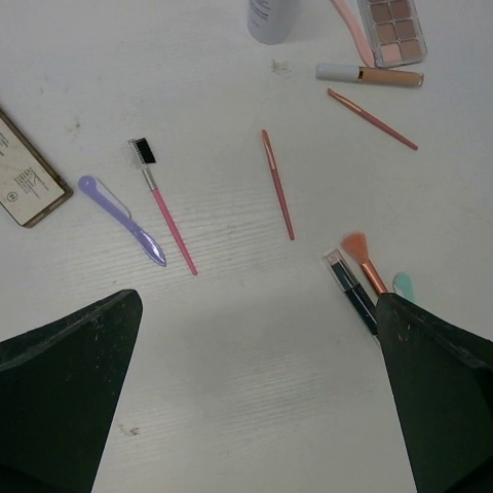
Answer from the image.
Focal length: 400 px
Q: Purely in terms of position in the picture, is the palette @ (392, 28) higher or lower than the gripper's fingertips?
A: Higher.
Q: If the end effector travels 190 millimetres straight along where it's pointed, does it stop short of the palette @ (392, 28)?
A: Yes.
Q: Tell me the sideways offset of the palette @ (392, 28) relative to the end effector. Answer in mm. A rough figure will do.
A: Right by 122 millimetres.
